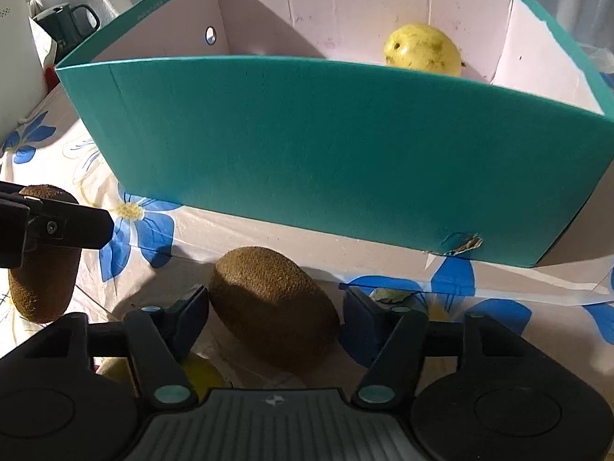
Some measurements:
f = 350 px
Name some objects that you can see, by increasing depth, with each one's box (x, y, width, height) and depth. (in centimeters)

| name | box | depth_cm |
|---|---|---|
| yellow fruit | [384, 23, 78, 54] | 22.9 |
| dark green mug | [33, 3, 67, 60] | 42.2 |

